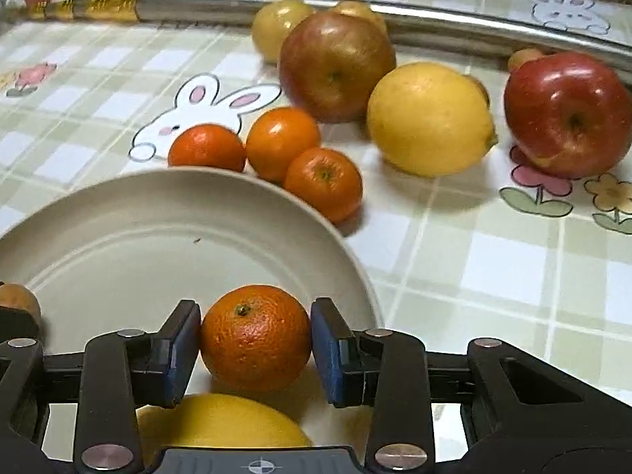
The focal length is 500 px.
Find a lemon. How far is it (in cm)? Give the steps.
Location: (431, 120)
Edges: (416, 61), (441, 177)
Span in pixels = sqrt((441 - 416)**2 + (177 - 61)**2) = 119 px
Physical span ~ 5.7 cm
Distance = focal length * physical span / span in pixels = 500 * 5.7 / 119 = 23.9 cm
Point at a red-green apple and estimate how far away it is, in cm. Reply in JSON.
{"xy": [337, 66], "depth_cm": 26.2}
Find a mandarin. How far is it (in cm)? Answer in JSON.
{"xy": [255, 339], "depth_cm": 13.0}
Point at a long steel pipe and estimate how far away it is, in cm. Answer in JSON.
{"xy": [479, 28], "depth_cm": 30.3}
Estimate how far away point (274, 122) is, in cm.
25.2
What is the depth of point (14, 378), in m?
0.071
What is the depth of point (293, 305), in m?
0.139
